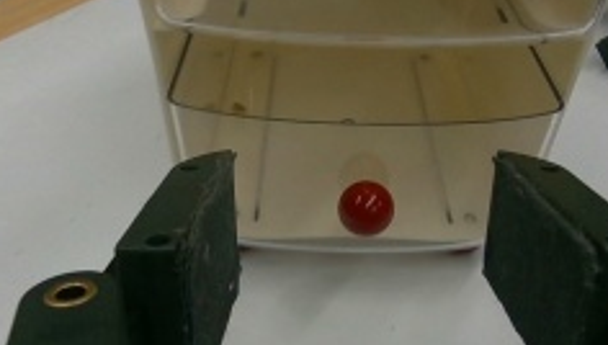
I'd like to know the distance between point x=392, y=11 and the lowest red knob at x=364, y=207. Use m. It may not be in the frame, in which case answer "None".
0.058
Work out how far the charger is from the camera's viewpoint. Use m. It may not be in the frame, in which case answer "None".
None
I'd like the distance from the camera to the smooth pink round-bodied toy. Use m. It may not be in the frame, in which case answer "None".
None
